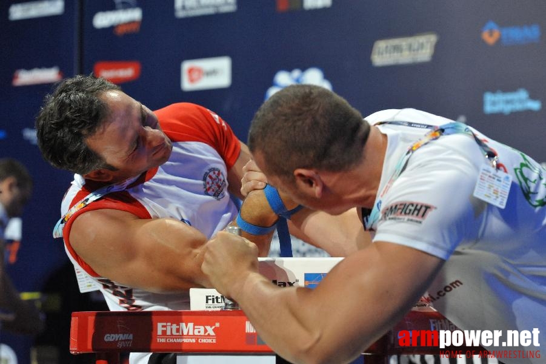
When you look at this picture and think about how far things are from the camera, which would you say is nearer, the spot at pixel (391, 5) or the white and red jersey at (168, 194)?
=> Between the spot at pixel (391, 5) and the white and red jersey at (168, 194), the one more in the foreground is the white and red jersey at (168, 194).
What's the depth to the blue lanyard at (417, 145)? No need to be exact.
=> The blue lanyard at (417, 145) appears at a camera distance of 5 feet.
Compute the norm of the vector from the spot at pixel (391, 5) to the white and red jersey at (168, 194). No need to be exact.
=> Going straight from the spot at pixel (391, 5) to the white and red jersey at (168, 194) covers 4 feet.
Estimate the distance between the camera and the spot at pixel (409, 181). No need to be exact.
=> The spot at pixel (409, 181) appears at a camera distance of 4 feet.
